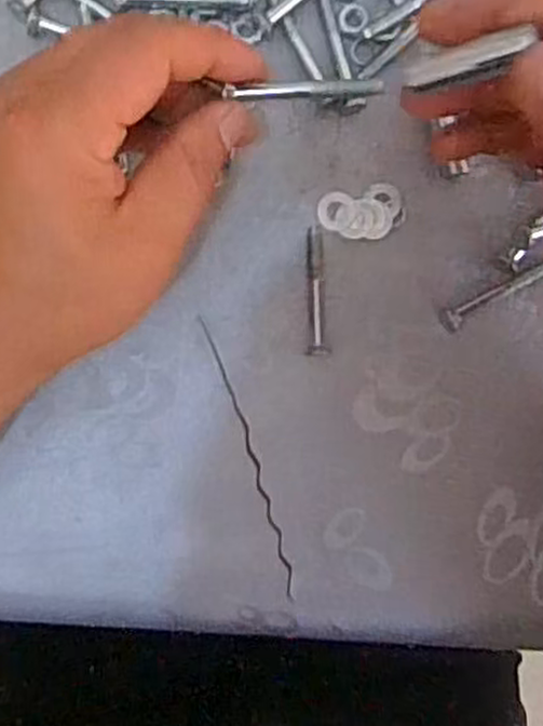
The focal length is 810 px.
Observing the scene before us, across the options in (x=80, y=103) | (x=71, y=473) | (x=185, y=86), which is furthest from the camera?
(x=71, y=473)

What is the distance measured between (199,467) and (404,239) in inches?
5.28

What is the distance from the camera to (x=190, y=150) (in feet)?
0.87

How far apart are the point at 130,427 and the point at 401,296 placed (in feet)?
0.43

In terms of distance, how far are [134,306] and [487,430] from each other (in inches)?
6.87

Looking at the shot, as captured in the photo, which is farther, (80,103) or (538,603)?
(538,603)

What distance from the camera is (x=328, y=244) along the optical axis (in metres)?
0.35

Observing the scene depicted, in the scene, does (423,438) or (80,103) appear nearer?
(80,103)

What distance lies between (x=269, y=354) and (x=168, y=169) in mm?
112

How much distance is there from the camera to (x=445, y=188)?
361 mm

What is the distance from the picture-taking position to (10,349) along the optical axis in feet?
0.83

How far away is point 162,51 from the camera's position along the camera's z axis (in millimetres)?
239

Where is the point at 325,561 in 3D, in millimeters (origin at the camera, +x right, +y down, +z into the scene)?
(24, 88, 356)

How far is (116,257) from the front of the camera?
0.25 m

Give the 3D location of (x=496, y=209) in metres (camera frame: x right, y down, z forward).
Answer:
(0.098, -0.067, 0.361)

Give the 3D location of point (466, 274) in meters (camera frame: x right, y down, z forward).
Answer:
(0.086, -0.039, 0.360)

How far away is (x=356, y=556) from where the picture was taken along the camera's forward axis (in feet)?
1.17

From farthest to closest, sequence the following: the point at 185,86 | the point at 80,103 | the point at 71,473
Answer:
the point at 71,473 > the point at 185,86 > the point at 80,103

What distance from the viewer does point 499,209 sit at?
0.36 metres

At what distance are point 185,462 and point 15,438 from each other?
0.07 meters

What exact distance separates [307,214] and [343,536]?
0.467 feet

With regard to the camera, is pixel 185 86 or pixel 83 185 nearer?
pixel 83 185

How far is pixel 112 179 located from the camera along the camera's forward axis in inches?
9.44
